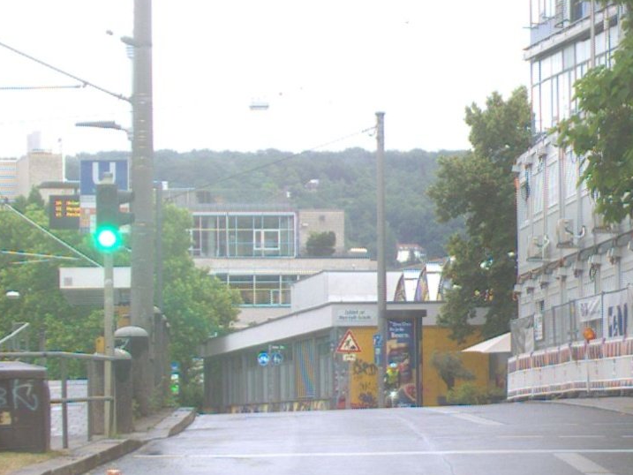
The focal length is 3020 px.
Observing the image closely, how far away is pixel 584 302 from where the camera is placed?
6482 cm

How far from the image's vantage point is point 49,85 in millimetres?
45567

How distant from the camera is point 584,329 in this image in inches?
2559

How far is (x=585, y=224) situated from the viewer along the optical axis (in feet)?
201

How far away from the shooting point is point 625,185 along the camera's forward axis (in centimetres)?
5198

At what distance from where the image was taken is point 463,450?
30.1 metres

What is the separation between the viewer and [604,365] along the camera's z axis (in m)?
60.5

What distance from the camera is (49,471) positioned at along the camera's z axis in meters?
23.2
